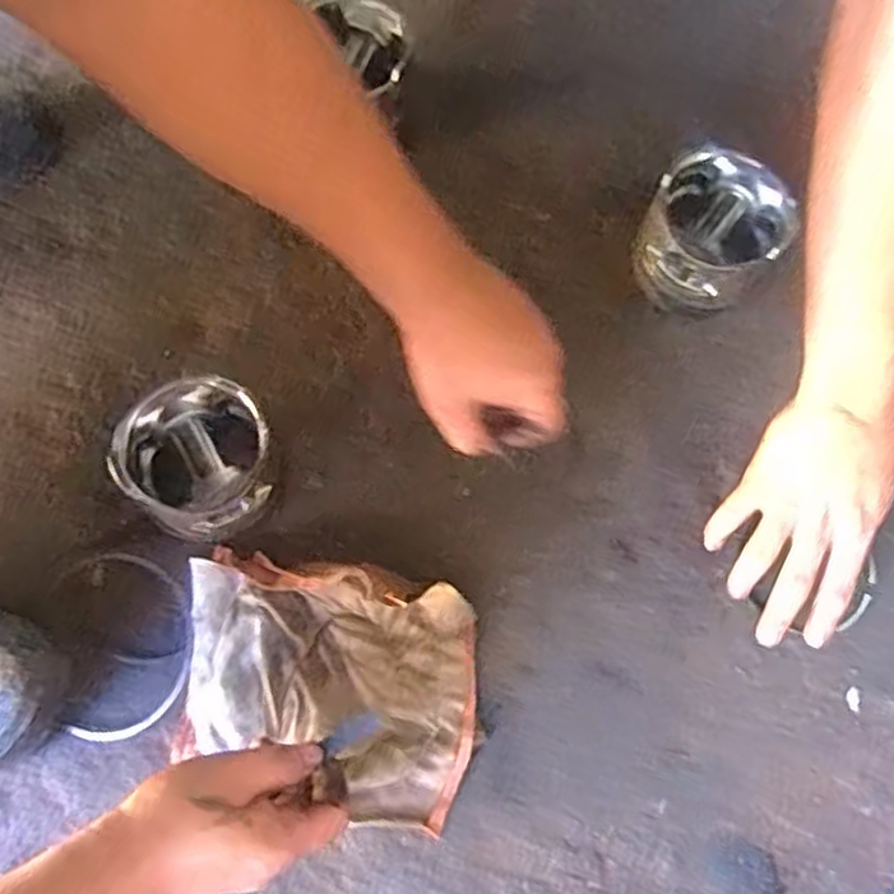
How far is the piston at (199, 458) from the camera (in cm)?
55.4
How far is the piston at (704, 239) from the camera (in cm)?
60.6
